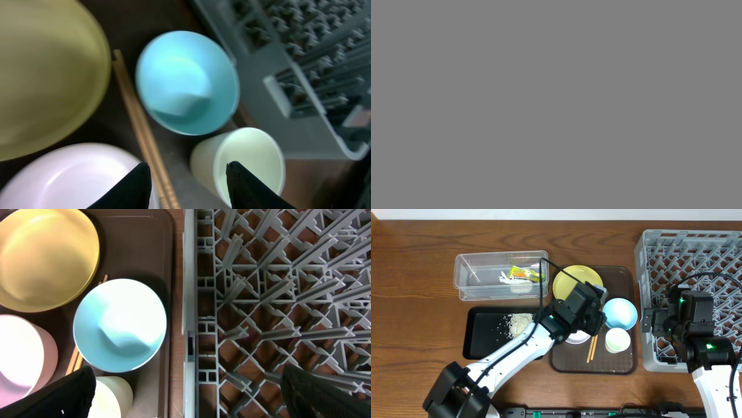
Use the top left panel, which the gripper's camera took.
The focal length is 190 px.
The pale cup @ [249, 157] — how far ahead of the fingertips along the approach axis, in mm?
85 mm.
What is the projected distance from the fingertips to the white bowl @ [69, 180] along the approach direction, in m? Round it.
0.06 m.
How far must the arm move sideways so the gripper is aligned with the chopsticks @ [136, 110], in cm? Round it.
Left: 6 cm.
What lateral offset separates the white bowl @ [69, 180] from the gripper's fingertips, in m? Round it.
Left: 0.11 m.
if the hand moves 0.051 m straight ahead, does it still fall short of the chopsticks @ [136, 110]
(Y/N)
Y.
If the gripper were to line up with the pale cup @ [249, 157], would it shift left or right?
Right.
